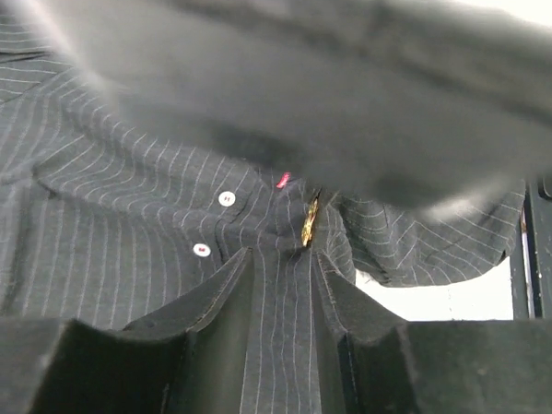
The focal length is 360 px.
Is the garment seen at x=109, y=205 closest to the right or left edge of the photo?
Left
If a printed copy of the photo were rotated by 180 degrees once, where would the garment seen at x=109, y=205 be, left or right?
Right
